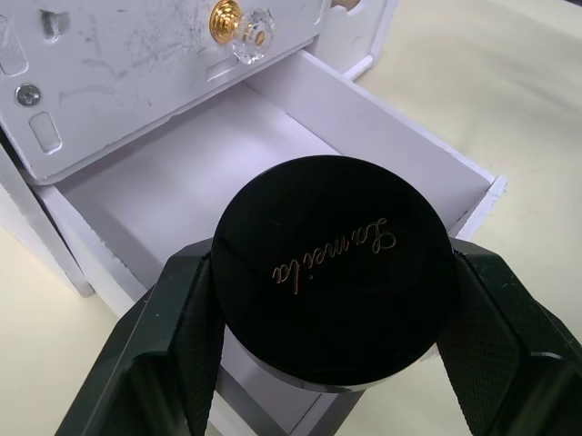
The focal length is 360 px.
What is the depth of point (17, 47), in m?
0.075
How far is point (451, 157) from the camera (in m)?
0.157
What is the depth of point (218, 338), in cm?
8.0
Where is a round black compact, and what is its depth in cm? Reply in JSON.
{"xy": [334, 277], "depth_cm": 7.3}
